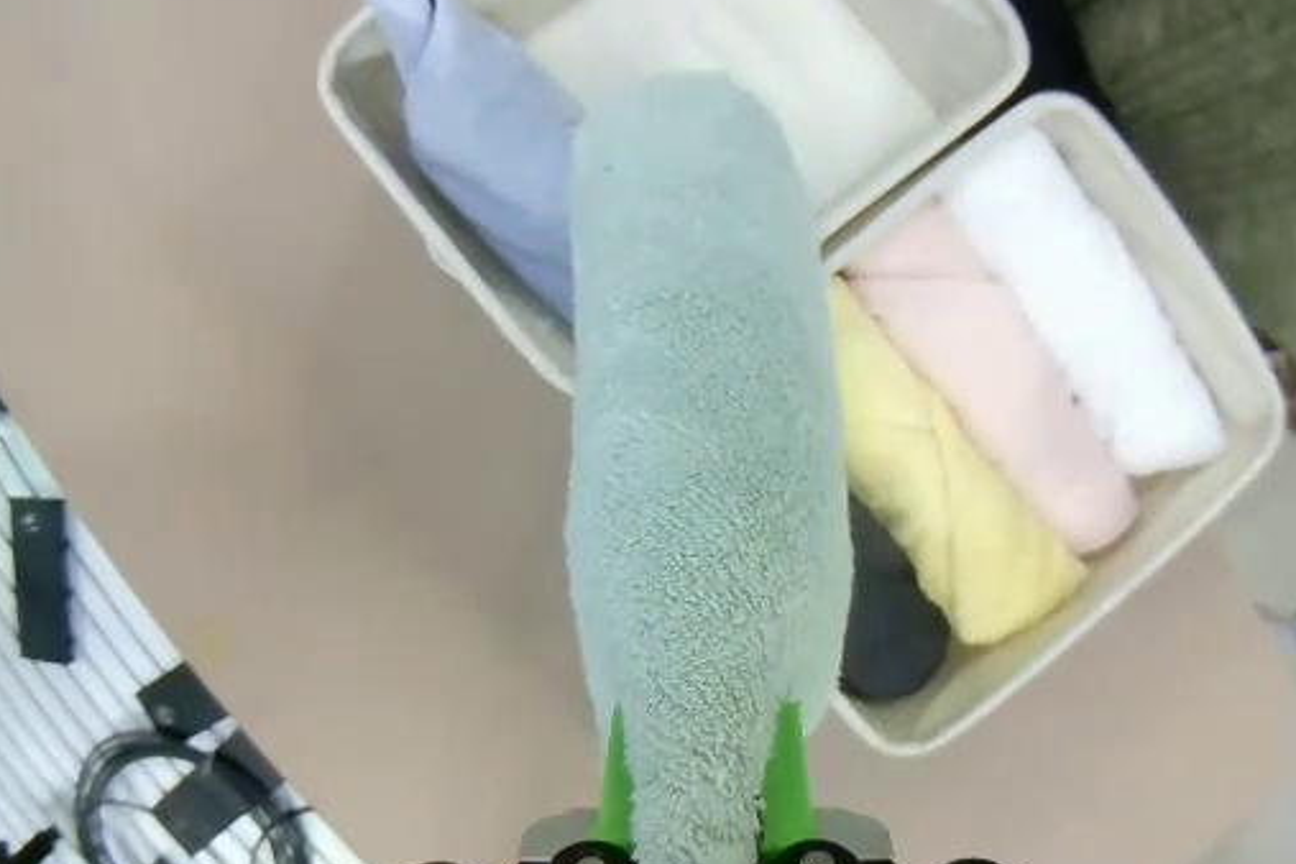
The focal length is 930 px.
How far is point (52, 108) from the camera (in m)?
0.491
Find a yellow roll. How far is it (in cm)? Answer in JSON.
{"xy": [995, 566], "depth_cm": 46.8}
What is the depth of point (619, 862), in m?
0.103
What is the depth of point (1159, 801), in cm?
59.9
